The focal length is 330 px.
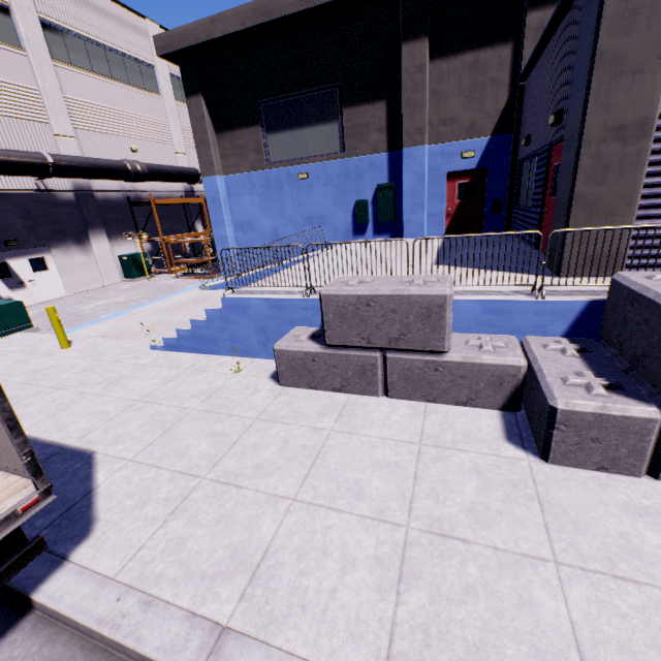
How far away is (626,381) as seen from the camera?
383cm

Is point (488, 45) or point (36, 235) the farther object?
point (36, 235)

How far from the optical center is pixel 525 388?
191 inches

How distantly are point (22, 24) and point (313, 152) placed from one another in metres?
14.2

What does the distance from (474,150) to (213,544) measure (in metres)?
14.5

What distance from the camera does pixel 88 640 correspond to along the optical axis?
2.77 m

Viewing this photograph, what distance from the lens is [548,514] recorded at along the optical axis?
3.26m

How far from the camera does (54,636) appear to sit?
2.82m

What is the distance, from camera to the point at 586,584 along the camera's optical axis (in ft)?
8.77

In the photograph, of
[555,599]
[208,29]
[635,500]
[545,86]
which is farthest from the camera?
[208,29]

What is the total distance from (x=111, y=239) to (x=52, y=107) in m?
6.38

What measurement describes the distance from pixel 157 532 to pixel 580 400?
15.5 feet

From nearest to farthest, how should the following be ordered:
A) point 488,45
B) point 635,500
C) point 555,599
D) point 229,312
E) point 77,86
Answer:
point 555,599 → point 635,500 → point 229,312 → point 488,45 → point 77,86

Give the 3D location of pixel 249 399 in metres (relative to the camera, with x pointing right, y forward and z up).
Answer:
(-1.42, 5.79, -1.20)

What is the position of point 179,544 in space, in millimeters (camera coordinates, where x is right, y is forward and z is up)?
(-1515, 3309, -2145)

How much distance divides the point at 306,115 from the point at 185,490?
15.6 metres

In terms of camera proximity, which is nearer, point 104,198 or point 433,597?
point 433,597

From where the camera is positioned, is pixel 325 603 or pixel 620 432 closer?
pixel 325 603

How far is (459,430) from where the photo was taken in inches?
179

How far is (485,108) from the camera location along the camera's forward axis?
12.1 meters

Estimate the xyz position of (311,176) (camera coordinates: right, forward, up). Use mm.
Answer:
(-888, 15352, 7172)

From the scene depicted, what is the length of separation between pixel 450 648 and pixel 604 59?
24.9ft

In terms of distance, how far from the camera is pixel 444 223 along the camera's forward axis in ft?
45.7
